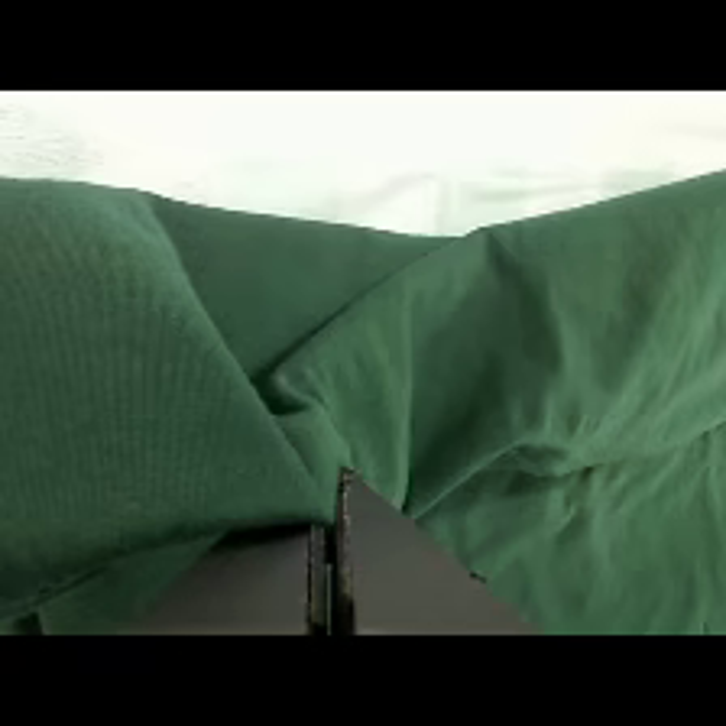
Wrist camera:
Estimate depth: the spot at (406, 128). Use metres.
around 0.248 metres

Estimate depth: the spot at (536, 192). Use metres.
around 0.284 metres

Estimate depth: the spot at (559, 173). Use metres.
around 0.287 metres

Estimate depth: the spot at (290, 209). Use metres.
around 0.237 metres

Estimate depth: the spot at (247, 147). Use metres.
around 0.224 metres

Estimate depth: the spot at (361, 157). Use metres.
around 0.243 metres

